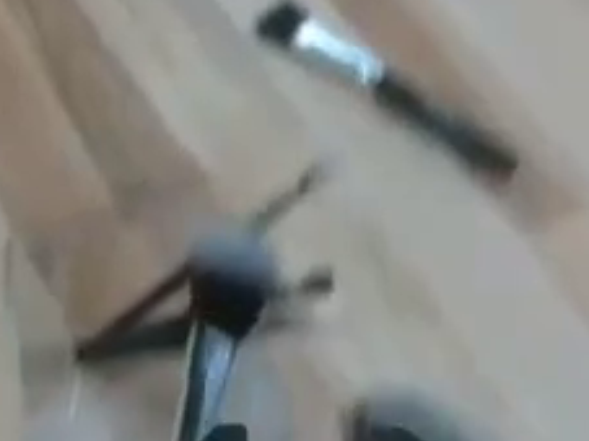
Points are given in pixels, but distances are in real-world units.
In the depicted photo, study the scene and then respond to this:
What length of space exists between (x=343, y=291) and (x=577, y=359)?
85 millimetres

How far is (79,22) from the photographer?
0.386m

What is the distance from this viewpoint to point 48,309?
310mm

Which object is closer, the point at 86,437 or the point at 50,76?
the point at 86,437

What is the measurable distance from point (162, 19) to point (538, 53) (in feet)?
0.540

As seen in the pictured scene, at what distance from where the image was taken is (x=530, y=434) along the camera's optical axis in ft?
0.938

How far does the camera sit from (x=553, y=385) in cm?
29.6

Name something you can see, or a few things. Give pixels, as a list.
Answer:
- clear tray (151, 361)

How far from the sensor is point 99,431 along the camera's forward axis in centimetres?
28.5

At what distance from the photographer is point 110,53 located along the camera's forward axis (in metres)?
0.377

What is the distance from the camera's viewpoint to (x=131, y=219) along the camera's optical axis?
0.331m

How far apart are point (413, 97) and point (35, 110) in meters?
0.159

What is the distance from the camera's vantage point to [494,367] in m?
0.299

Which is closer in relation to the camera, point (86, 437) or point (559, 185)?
point (86, 437)

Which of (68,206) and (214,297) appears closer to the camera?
(214,297)

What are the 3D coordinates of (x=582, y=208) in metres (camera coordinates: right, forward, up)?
(0.110, 0.334, 0.004)

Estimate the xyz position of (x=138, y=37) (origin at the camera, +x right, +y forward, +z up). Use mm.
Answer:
(-70, 381, 81)

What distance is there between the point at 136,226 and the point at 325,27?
4.98 inches
